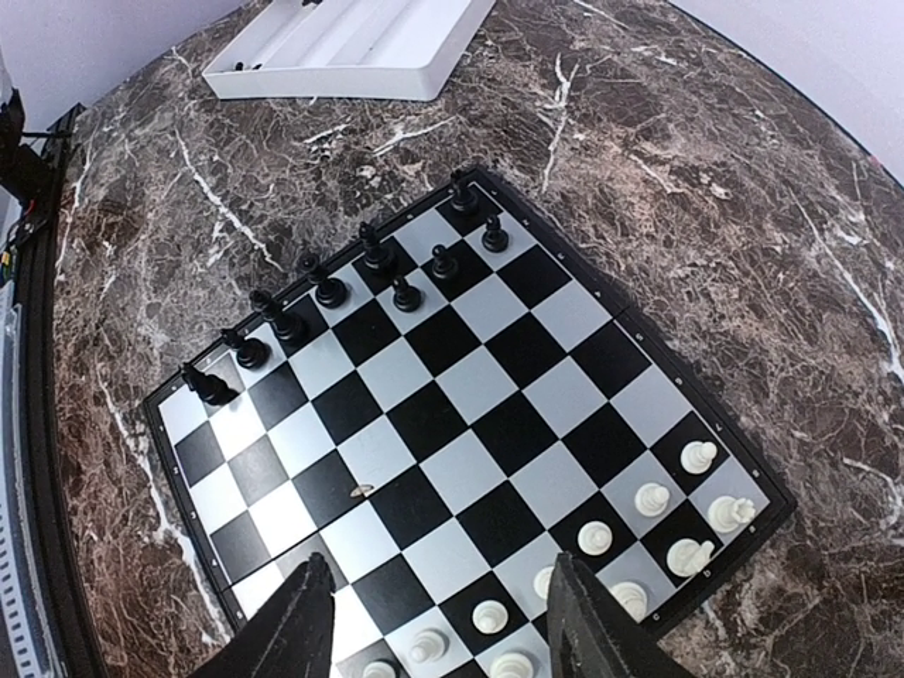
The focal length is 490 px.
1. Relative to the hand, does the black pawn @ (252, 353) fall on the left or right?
left
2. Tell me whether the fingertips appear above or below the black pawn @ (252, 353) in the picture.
Below
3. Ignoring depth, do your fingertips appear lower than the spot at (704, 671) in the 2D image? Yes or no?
No
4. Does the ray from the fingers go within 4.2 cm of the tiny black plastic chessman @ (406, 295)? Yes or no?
Yes
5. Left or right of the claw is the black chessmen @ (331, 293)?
left
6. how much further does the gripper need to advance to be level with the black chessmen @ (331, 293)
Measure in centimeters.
20.1
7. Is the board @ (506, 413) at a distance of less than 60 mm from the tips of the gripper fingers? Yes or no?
No
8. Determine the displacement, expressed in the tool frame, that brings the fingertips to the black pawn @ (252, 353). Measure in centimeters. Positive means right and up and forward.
(-11.1, -3.7, 17.8)
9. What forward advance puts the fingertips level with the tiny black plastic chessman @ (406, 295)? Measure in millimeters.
188
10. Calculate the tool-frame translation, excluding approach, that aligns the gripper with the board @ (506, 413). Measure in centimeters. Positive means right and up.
(3.3, -4.8)
